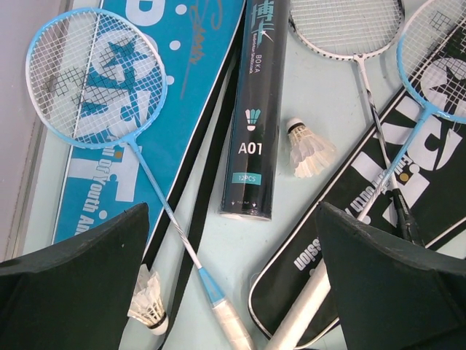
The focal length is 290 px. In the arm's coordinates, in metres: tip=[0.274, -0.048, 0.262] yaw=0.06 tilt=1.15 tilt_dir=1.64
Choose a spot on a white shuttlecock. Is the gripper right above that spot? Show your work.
White shuttlecock: pixel (146, 308)
Going straight down, the gripper lands at: (237, 239)
Error right in the image ≈ -0.104 m
Error up in the image ≈ -0.080 m
Image right, in the arm's axes = (cos(yaw), sin(yaw)) = (cos(0.06), sin(0.06)) = (0.998, 0.060)
Image up, in the arm's axes = (-sin(yaw), cos(yaw)) = (-0.060, 0.998)
Move = error right · image right + error up · image up = -0.104 · (0.998, 0.060) + (-0.080) · (-0.060, 0.998) = (-0.099, -0.086) m
Goal = tip + move = (0.274, -0.048) + (-0.099, -0.086) = (0.175, -0.134) m
Distance to move = √((-0.099)² + (-0.086)²) = 0.131 m
Lined up (within 0.02 m)? 0.131 ≥ 0.02, so no
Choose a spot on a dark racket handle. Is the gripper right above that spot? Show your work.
Dark racket handle: pixel (406, 222)
Going straight down, the gripper lands at: (237, 239)
Error right in the image ≈ 0.219 m
Error up in the image ≈ 0.017 m
Image right, in the arm's axes = (cos(yaw), sin(yaw)) = (cos(0.06), sin(0.06)) = (0.998, 0.060)
Image up, in the arm's axes = (-sin(yaw), cos(yaw)) = (-0.060, 0.998)
Move = error right · image right + error up · image up = 0.219 · (0.998, 0.060) + 0.017 · (-0.060, 0.998) = (0.218, 0.030) m
Goal = tip + move = (0.274, -0.048) + (0.218, 0.030) = (0.492, -0.018) m
Distance to move = √(0.218² + 0.030²) = 0.220 m
Lined up (within 0.02 m)? 0.220 ≥ 0.02, so no
